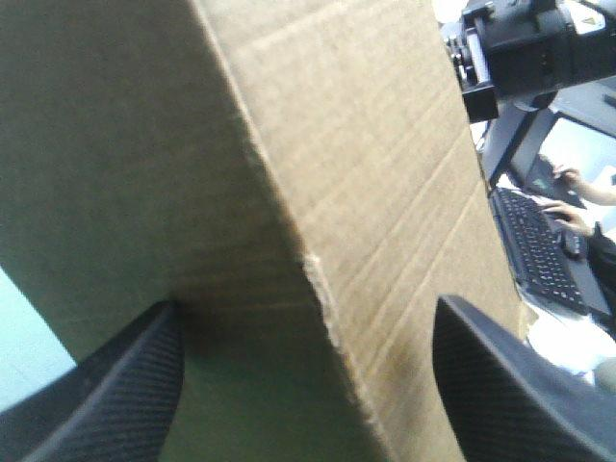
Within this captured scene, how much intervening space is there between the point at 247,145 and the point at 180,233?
0.030 m

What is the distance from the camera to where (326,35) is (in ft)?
0.383

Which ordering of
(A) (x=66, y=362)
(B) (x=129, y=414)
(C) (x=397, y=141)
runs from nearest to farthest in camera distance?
(B) (x=129, y=414) → (C) (x=397, y=141) → (A) (x=66, y=362)

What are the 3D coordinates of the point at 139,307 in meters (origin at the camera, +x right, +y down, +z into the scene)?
(-0.042, 0.026, 0.123)

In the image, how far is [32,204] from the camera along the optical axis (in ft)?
0.404

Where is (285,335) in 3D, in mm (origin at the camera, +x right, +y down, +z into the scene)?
(-4, 28, 105)

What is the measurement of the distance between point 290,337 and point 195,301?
0.081 feet

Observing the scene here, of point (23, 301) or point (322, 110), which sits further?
point (23, 301)

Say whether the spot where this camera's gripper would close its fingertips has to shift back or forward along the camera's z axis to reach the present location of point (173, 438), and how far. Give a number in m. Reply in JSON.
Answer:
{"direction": "forward", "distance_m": 0.029}

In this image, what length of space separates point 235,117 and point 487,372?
0.066 meters

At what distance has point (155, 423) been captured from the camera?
3.94 inches

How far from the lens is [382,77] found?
0.472ft

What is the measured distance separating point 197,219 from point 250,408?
2.16 inches

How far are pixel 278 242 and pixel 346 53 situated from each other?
0.059 meters

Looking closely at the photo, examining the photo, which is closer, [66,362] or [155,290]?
[155,290]

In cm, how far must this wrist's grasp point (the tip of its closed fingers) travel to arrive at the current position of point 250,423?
3.1

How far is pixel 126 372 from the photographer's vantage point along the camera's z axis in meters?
0.086

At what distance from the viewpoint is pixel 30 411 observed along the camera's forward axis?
7.1cm

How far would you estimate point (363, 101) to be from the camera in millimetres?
129

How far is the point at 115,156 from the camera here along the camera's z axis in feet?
0.337

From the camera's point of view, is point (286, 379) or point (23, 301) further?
point (23, 301)

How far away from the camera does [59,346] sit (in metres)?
0.484

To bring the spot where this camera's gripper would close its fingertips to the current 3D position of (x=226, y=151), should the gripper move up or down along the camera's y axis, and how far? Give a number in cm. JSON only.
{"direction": "up", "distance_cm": 4.2}

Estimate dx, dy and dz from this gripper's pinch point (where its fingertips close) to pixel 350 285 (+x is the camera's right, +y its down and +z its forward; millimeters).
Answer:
(9, -14, -13)

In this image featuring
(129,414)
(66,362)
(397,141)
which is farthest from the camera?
(66,362)

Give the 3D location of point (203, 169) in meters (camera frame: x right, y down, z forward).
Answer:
(-0.020, -0.007, 0.094)

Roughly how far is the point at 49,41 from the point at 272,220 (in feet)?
0.191
